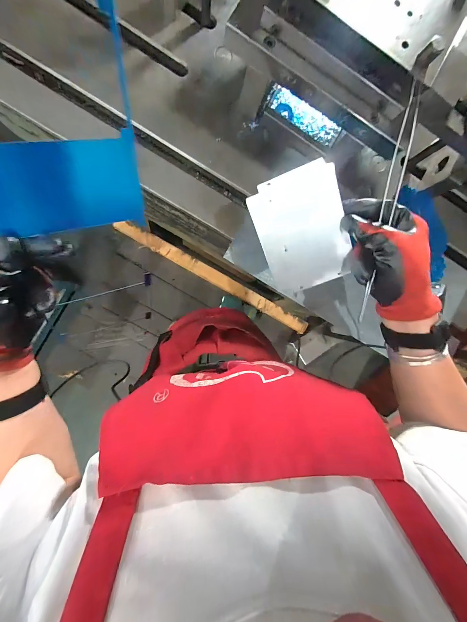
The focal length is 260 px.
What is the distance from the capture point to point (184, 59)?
1.528 ft

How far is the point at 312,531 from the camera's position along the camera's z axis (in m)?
0.172

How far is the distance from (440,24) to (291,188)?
30.2 centimetres

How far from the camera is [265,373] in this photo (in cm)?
25.6

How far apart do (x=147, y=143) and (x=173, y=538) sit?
0.559 metres

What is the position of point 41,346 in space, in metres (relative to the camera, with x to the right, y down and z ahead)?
(-0.834, 0.151, 1.111)

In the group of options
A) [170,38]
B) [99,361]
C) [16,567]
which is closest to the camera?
[16,567]

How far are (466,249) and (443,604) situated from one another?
27.02 inches

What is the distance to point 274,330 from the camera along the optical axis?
53.47 inches

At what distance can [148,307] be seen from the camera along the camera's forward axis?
124.1cm

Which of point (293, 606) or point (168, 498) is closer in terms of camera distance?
point (293, 606)

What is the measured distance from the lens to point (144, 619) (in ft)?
0.450

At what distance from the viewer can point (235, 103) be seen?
469 mm

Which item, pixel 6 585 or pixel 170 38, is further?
pixel 170 38

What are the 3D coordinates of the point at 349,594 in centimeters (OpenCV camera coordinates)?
(6.5, 16.0, 15.4)

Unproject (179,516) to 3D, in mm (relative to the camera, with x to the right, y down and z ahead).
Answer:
(-36, 133, 172)

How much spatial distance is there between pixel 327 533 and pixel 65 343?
1.263 m

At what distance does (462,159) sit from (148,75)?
1.882 ft

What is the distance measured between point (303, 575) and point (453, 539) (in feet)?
0.340

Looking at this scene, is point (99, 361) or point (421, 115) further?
point (99, 361)

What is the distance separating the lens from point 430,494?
206 mm

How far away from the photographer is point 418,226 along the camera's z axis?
28.4 centimetres

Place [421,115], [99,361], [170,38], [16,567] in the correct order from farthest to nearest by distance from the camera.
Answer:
[99,361] → [170,38] → [421,115] → [16,567]
